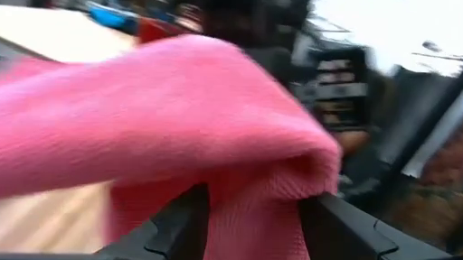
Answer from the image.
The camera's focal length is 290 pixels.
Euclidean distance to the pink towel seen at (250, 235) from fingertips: 1.4 cm
